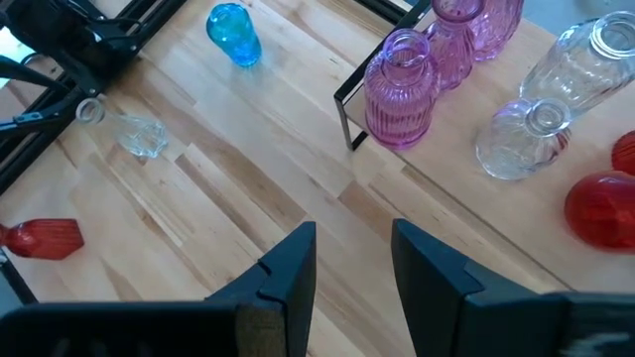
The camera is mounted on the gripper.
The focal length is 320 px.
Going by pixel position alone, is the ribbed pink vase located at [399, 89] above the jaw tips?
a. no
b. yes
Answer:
b.
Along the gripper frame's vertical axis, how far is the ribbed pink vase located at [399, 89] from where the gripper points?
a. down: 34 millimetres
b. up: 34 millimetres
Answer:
b.
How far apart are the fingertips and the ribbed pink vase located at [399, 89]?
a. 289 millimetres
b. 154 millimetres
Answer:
b.
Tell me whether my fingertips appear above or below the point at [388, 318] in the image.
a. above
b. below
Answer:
a.
